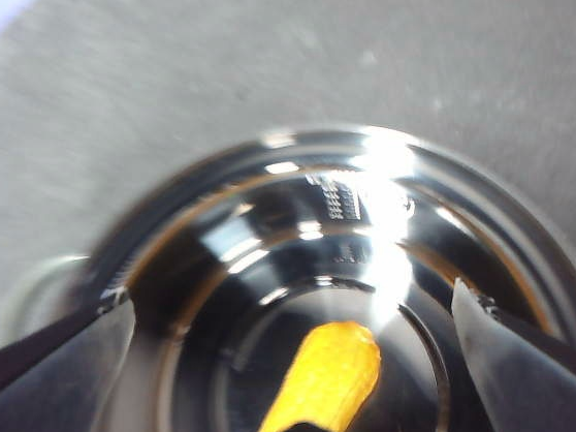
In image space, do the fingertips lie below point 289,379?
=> No.
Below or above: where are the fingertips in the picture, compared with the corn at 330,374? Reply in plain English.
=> In the picture, the fingertips are above the corn at 330,374.
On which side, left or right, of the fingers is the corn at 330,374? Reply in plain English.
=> Compared with the jaws, the corn at 330,374 is off to the right.
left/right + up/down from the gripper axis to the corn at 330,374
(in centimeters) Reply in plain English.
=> Aligning the claw with the corn at 330,374 in the gripper frame takes 1.7 centimeters right and 8.4 centimeters down.
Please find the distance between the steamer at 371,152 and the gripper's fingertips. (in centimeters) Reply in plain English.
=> The distance separating the steamer at 371,152 from the fingertips is 11.0 centimeters.
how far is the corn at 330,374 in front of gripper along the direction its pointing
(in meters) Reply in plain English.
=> Measured along the approach axis, the fingertips are short of the corn at 330,374 by 0.068 meters.
